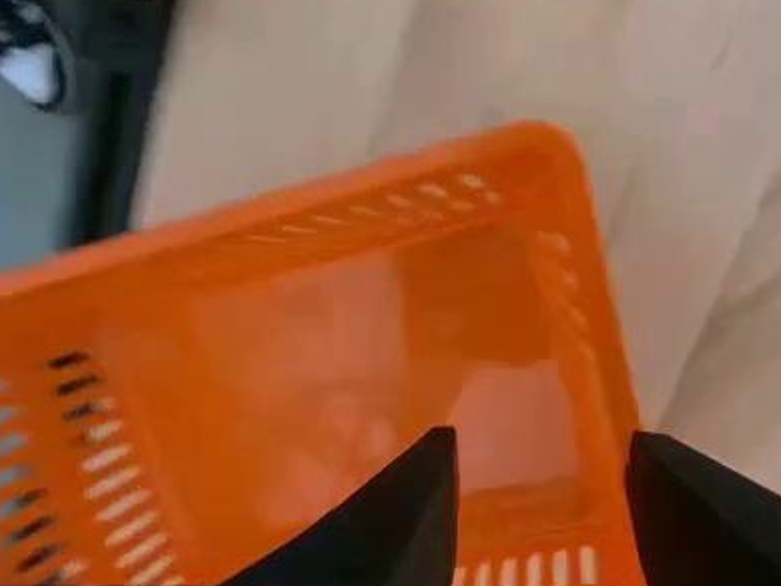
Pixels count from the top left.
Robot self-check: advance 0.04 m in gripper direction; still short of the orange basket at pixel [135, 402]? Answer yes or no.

yes

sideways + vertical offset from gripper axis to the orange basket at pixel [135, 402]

The gripper should go 11.0 cm to the left and 2.5 cm down.

